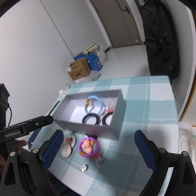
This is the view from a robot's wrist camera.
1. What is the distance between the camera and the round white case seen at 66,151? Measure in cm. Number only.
20.1
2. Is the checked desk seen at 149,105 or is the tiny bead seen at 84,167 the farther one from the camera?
checked desk
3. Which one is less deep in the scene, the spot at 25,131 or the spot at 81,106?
spot at 25,131
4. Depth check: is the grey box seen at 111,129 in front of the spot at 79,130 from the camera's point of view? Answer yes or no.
Yes.
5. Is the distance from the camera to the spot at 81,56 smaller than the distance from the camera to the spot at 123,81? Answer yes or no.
No.
